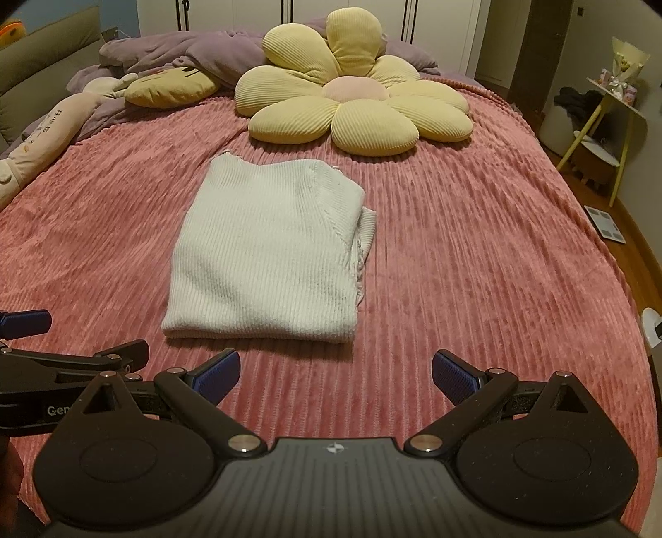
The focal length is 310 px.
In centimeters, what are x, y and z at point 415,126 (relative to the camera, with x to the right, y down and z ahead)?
(14.4, -27.6, 49.3)

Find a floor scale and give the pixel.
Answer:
(604, 222)

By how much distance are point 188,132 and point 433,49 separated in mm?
1833

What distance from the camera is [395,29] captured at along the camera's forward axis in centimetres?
148.2

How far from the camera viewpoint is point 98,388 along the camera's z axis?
6.5 centimetres

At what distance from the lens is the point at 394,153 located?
1.591ft

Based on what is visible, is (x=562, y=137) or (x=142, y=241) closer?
(x=142, y=241)

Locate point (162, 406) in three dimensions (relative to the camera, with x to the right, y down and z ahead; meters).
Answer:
(-0.052, 0.038, 0.076)

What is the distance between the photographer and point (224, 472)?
4.7cm

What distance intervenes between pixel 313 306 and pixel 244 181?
0.722 ft

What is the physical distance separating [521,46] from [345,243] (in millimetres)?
4009

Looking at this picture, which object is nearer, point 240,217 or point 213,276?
point 213,276

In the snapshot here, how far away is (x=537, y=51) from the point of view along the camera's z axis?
205.5 cm

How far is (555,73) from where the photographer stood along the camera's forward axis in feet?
6.09

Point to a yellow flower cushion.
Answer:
(352, 99)

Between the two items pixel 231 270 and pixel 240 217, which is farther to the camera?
pixel 240 217

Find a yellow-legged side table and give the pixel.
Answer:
(624, 102)

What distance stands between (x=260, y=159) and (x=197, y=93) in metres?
0.42

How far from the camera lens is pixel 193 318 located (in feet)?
0.87

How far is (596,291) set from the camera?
32.8 centimetres
